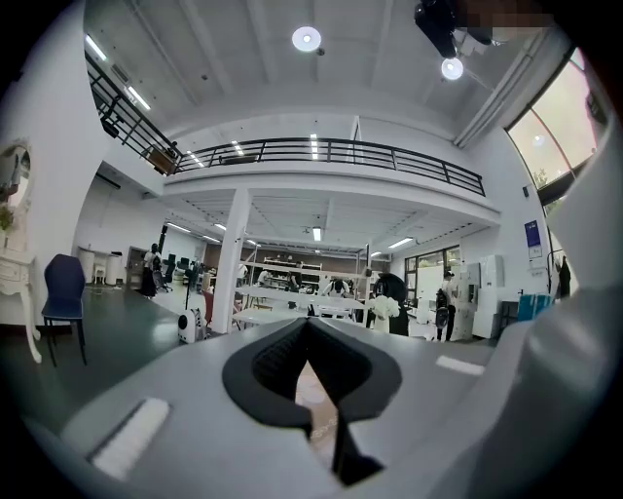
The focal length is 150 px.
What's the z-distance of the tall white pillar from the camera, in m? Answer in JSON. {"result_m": 2.04}
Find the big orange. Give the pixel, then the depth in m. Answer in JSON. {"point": null, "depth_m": null}
